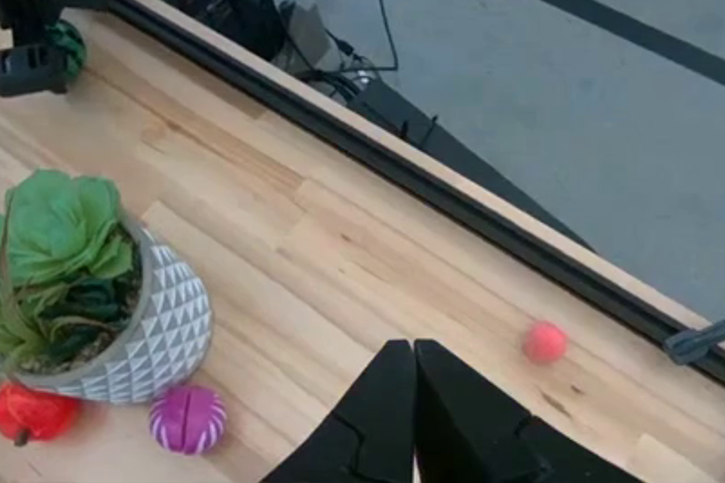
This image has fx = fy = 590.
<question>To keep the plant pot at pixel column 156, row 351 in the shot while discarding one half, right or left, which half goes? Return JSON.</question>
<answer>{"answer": "right"}</answer>
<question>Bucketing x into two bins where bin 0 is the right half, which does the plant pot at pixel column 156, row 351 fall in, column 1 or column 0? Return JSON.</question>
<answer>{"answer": "column 1"}</answer>
